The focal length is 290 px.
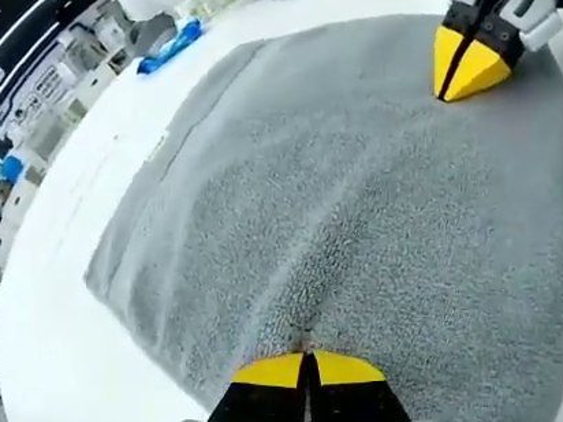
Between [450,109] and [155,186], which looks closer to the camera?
[450,109]

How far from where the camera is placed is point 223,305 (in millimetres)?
148

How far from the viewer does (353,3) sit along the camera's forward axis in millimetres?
304

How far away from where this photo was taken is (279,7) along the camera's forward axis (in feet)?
1.36

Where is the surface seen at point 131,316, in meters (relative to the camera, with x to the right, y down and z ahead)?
(-0.112, 0.075, 0.182)

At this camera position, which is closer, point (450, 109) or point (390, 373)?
point (390, 373)

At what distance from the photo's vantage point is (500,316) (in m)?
0.09

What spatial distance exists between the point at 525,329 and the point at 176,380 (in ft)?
0.59

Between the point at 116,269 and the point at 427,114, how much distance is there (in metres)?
0.27

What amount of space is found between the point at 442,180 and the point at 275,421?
0.13m

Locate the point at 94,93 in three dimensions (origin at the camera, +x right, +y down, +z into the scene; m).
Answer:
(-1.699, -1.043, 2.035)

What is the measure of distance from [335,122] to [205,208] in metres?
0.10

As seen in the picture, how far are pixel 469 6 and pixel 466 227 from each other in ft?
0.46

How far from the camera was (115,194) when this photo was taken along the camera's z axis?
30.1cm

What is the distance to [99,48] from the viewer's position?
250.6 centimetres

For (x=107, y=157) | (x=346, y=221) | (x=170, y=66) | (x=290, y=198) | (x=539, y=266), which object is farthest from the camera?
(x=170, y=66)

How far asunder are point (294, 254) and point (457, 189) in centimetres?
8.7

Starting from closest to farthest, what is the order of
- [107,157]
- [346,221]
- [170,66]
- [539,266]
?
[539,266]
[346,221]
[107,157]
[170,66]

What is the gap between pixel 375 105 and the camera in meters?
0.17

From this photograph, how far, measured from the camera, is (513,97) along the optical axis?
129 mm

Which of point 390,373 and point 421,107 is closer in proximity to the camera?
point 390,373

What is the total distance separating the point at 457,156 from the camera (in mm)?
130

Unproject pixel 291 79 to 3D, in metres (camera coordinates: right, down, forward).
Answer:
(0.006, -0.115, 0.236)
